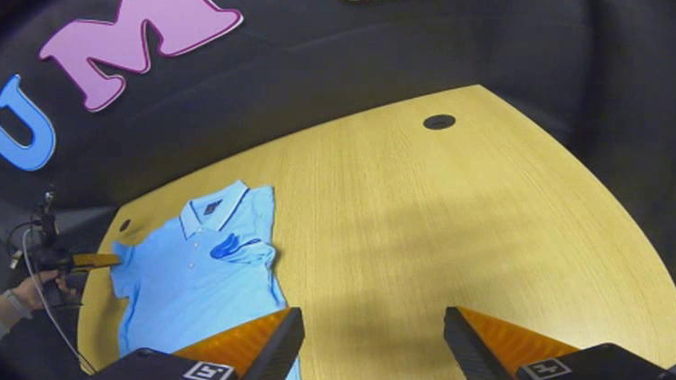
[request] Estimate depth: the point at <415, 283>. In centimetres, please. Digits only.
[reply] 26.4
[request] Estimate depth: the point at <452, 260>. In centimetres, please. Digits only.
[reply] 26.8
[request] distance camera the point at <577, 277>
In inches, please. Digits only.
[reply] 7.3
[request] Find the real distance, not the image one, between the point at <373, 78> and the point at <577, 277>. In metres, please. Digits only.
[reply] 0.522
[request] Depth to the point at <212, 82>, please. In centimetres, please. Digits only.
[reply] 44.8
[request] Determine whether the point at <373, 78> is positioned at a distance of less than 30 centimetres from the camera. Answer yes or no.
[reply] No
